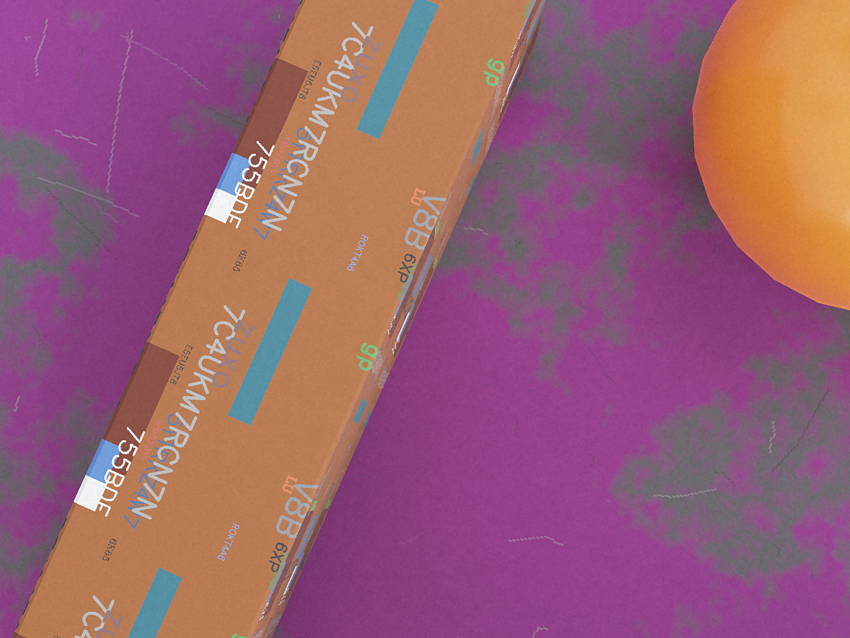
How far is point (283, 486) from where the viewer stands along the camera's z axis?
37.0 centimetres

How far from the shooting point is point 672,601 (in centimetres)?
45.6

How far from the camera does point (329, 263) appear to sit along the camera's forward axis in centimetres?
37.4

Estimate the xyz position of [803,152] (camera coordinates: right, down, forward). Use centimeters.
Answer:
(7.3, -3.2, 39.7)

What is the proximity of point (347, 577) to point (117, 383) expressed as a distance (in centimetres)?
6.7

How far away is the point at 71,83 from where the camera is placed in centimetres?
46.6

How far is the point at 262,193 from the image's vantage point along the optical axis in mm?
375

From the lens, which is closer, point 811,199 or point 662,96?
point 811,199

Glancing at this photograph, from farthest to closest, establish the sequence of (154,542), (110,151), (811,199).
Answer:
(110,151) > (811,199) > (154,542)

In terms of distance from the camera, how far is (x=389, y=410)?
1.508ft

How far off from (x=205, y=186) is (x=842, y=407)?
15.0 cm

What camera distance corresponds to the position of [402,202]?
1.228 feet

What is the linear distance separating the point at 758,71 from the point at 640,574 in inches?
4.67

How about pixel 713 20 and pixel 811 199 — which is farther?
pixel 713 20

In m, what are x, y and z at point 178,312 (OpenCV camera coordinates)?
(-0.044, -0.001, 0.373)

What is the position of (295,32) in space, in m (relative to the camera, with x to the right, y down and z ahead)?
(-0.024, -0.052, 0.377)

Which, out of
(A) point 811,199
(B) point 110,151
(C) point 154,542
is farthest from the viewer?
(B) point 110,151

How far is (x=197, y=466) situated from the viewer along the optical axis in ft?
1.22

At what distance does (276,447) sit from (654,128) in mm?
139

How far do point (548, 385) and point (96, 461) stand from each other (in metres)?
0.12

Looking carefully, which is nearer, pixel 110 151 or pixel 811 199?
pixel 811 199

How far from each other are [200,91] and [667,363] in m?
0.12

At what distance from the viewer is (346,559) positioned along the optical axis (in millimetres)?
457
